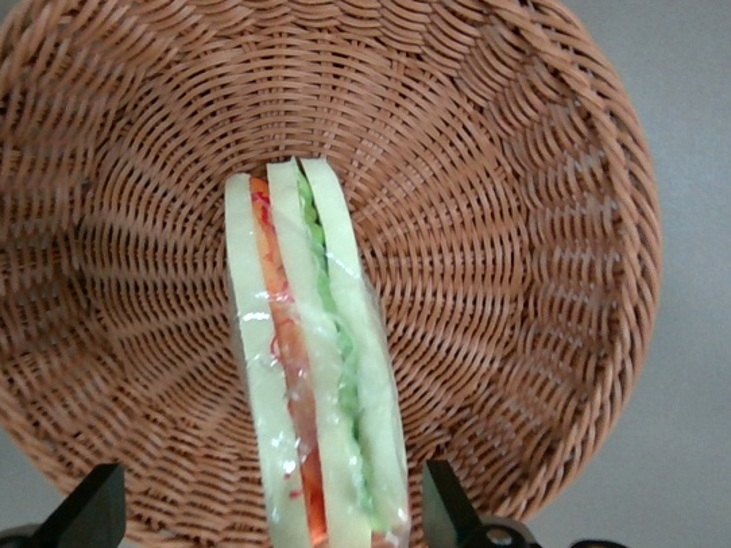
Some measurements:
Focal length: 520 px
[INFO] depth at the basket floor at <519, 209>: 24.6 cm
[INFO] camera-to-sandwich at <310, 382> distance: 17.3 cm
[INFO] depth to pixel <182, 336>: 26.0 cm
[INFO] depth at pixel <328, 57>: 22.6 cm
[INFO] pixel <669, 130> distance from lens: 24.6 cm
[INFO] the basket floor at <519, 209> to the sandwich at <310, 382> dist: 13.3 cm
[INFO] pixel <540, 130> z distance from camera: 21.3 cm
